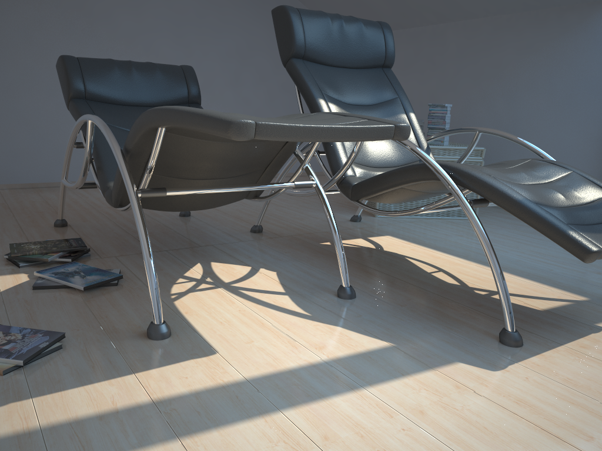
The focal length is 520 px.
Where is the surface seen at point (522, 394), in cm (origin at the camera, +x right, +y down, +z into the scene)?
(59, 45, 139)

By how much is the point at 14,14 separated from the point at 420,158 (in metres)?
3.62

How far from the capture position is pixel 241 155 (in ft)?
6.69

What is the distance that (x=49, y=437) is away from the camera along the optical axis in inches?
44.7

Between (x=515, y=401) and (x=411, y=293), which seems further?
(x=411, y=293)

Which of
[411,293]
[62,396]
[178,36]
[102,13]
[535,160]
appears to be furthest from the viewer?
[178,36]

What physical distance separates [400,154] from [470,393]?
1.60 meters

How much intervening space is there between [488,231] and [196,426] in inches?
104

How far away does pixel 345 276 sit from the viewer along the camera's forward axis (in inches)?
81.2

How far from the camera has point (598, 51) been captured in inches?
138

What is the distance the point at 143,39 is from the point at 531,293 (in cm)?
385

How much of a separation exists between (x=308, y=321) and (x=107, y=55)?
358 cm

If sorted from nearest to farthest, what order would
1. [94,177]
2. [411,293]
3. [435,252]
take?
[411,293], [94,177], [435,252]

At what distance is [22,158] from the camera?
4.23 meters

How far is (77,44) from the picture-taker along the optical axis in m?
4.28

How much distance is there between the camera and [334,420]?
1.24 metres

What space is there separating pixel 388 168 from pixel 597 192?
98 centimetres

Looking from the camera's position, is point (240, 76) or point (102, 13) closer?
point (102, 13)

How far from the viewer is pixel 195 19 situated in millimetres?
4784

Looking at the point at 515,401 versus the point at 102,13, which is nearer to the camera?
the point at 515,401

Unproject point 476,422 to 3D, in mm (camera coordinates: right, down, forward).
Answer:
(423, 475, 1256)

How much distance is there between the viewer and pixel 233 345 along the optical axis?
1.61 m

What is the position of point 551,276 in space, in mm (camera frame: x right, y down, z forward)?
(1180, 239, 2454)
